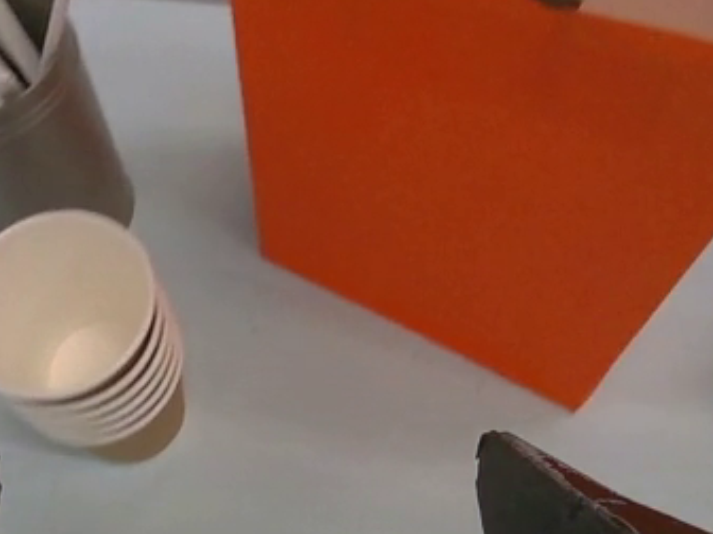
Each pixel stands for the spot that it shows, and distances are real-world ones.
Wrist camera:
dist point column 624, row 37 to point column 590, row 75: 2.1cm.
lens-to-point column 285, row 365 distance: 48.9cm.
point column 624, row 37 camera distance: 27.0cm.
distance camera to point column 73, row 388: 32.9cm.
